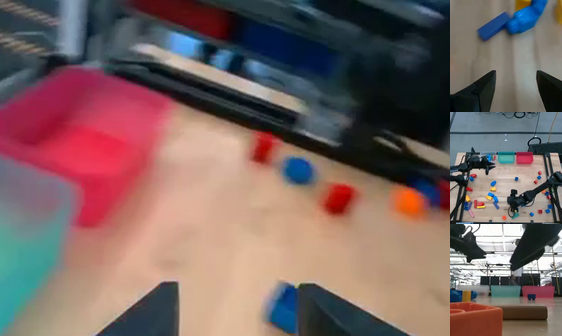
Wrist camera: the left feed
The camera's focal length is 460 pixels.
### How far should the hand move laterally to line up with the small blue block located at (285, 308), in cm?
Maybe 6.0 centimetres right.

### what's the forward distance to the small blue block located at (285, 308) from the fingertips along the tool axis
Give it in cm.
22.9 centimetres along the approach axis.

